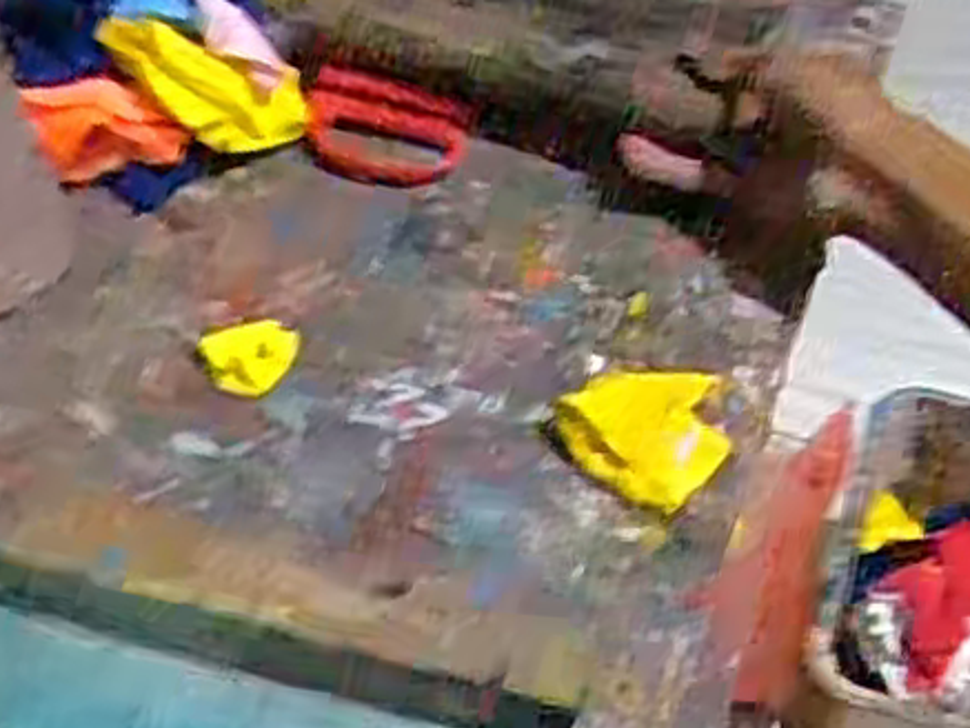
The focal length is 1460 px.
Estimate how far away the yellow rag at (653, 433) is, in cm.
61.9
